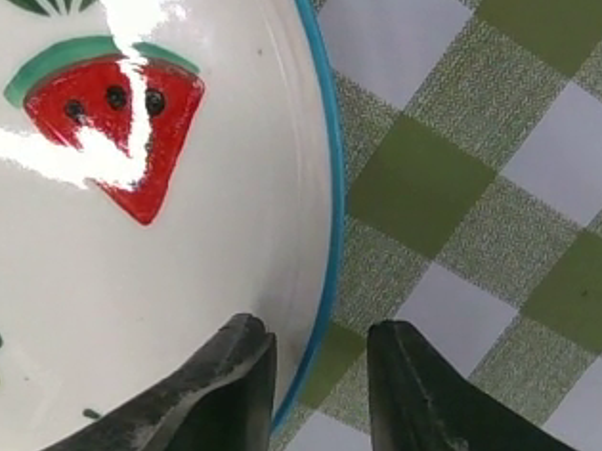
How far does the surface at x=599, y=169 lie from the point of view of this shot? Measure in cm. 15.7 cm
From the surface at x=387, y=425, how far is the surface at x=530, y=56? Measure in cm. 8.1 cm
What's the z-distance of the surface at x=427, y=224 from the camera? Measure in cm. 16.1 cm
